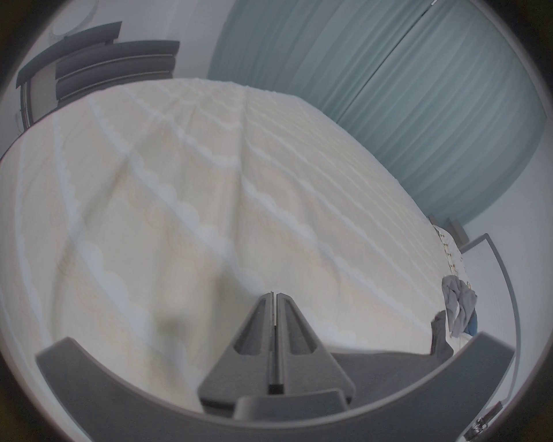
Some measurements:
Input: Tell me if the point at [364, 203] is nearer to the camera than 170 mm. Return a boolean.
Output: False
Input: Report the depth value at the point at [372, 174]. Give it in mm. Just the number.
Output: 482
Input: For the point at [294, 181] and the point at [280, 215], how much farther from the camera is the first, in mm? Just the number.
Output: 46
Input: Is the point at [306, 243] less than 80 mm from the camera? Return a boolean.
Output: False
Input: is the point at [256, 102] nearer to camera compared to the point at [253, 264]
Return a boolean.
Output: False
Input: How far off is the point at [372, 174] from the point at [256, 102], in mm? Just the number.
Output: 464
